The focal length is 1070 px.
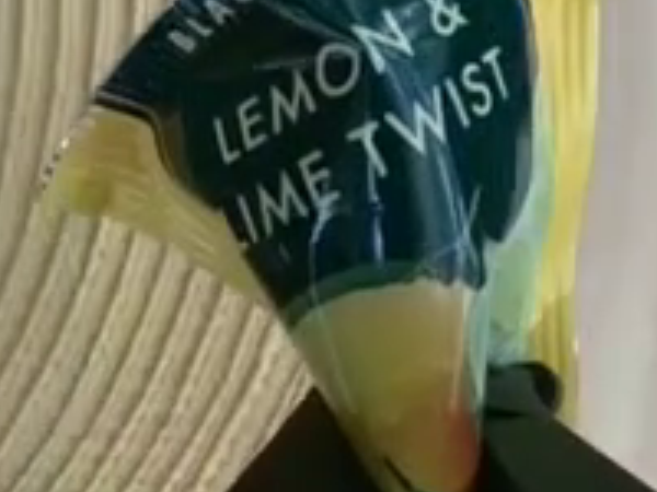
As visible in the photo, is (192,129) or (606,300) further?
(606,300)

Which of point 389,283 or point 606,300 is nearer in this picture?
point 389,283

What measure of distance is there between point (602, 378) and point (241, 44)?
0.106m

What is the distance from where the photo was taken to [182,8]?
0.084 m

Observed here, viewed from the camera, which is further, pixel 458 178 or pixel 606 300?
pixel 606 300

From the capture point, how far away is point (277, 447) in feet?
0.287

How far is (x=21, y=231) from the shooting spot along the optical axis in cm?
15.8

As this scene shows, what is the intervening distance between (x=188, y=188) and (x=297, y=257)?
0.42 inches

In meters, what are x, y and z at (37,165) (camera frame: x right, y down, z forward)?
(-0.042, -0.012, 0.156)

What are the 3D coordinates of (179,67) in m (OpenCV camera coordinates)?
(-0.012, -0.014, 0.084)

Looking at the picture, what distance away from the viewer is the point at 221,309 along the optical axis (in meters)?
0.162

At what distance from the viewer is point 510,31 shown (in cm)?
8.8

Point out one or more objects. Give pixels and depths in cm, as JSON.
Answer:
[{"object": "yellow-green tea sachet", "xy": [349, 159], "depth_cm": 8.2}]

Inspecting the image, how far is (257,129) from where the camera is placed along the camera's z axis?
83 mm

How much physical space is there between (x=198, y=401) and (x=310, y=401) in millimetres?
69

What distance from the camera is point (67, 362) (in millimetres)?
163

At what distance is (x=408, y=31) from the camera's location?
0.277 feet
